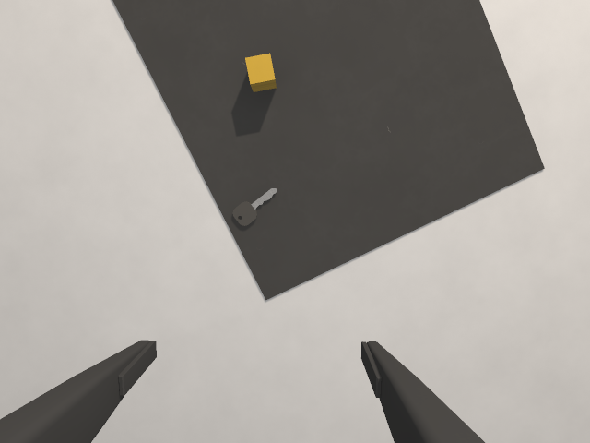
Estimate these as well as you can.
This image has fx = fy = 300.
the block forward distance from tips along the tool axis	6 inches
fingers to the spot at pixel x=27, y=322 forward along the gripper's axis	7 inches
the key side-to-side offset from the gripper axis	left: 1 inch
